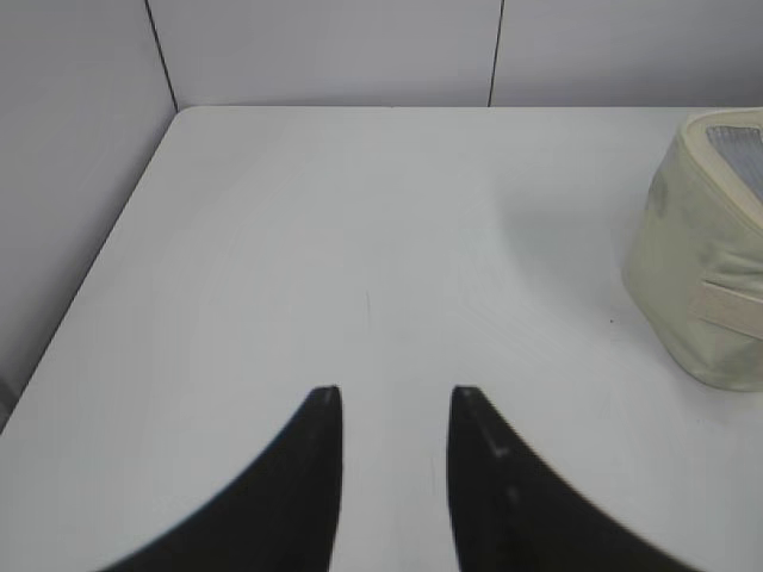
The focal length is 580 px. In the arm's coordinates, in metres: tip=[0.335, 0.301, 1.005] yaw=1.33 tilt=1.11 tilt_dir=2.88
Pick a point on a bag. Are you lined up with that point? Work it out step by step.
Bag: at (706, 250)
Going straight down, the gripper lands: below the image
Offset right in the image ≈ 0.207 m
Offset up in the image ≈ 0.206 m
Image right, in the arm's axes = (cos(yaw), sin(yaw)) = (cos(1.33), sin(1.33)) = (0.238, 0.971)
Image up, in the arm's axes = (-sin(yaw), cos(yaw)) = (-0.971, 0.238)
Move = offset right × image right + offset up × image up = 0.207 × (0.238, 0.971) + 0.206 × (-0.971, 0.238) = (-0.151, 0.250) m
New position = tip + move = (0.335, 0.301) + (-0.151, 0.250) = (0.184, 0.551) m
Distance to move = √((-0.151)² + 0.250²) = 0.292 m
Lined up (within 0.02 m)? 0.292 ≥ 0.02, so no
